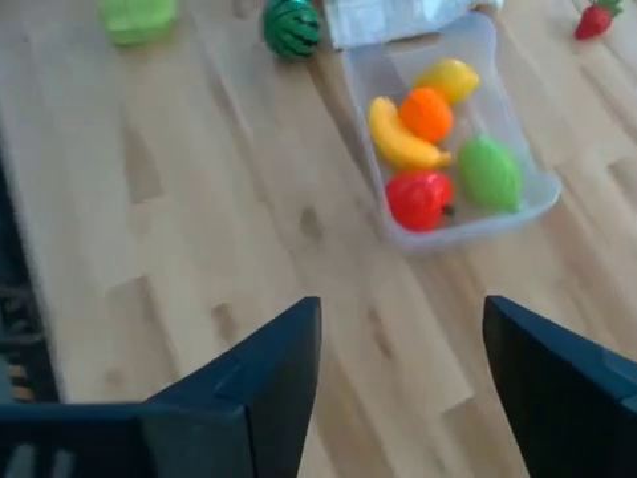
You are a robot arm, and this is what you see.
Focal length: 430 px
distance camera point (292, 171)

around 43.1 cm

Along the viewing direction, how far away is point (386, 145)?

around 39.1 cm

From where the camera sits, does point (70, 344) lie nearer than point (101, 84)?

yes

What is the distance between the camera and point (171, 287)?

around 41.0 cm

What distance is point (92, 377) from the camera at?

around 39.3 cm

